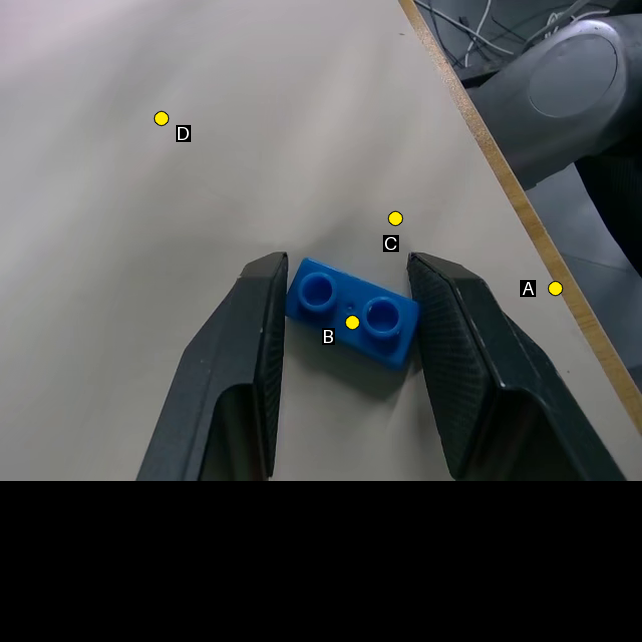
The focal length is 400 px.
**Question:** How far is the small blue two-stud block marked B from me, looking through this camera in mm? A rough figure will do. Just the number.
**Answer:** 92

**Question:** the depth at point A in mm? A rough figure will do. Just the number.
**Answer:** 96

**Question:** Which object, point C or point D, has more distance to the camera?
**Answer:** point D

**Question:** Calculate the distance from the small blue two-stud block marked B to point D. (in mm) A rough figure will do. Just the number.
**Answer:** 96

